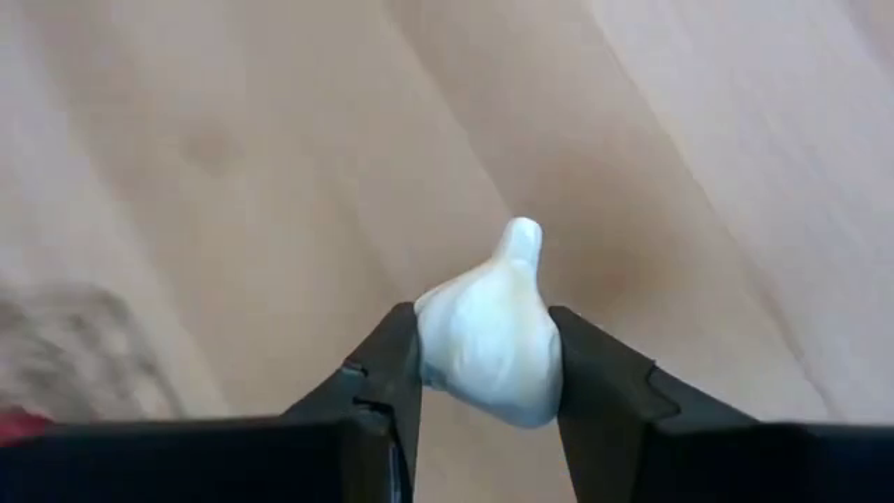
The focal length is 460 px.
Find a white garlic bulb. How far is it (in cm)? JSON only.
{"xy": [489, 333], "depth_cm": 8.6}
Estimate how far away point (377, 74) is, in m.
0.14
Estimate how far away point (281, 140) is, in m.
0.16
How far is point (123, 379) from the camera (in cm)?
20.2
